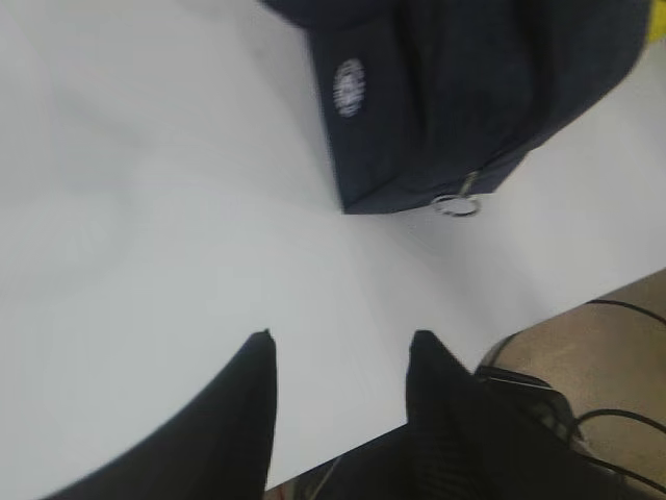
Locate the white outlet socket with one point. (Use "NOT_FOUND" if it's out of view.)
NOT_FOUND
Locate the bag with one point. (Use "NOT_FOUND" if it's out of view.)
(468,83)
